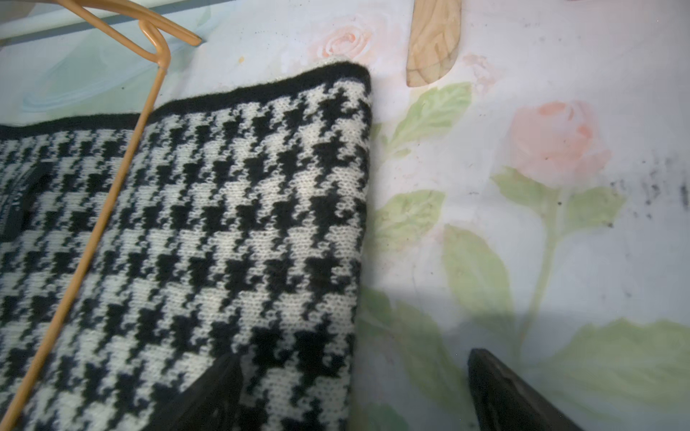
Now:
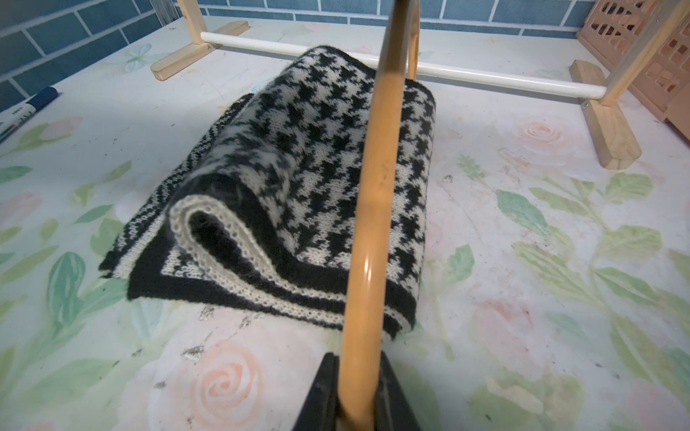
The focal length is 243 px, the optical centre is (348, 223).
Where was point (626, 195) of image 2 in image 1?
[421, 133]
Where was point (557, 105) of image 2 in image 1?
out of view
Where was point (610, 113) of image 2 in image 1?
out of view
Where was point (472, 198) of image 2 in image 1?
hidden
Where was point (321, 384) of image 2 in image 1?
on the gripper
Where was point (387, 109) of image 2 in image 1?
moved
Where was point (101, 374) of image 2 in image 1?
out of view
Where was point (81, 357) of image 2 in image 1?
out of view
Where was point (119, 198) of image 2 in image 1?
out of view
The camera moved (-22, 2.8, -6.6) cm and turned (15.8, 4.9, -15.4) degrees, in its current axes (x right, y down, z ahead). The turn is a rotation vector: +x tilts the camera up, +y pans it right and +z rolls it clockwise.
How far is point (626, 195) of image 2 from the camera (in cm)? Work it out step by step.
Match in image 1: (421, 133)
Lens distortion: small
Without the rotation = (421, 133) rotated by (-15.8, -4.9, 15.4) degrees = (407, 222)
Disparity in x = 407 - 626 = -219 px
Pixels from centre = 407 - 348 = 59 px
Depth = (focal length · move right - pixels from centre · move ahead) / disparity = (243 · (-22) - 59 · (-6.6)) / (-219) = (-5346 - (-389.4)) / (-219) = -4956.6 / (-219) = 22.6 cm
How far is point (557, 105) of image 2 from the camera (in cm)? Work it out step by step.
Match in image 1: out of view, so can't triangulate
Depth by eye ≈ 31.5 cm
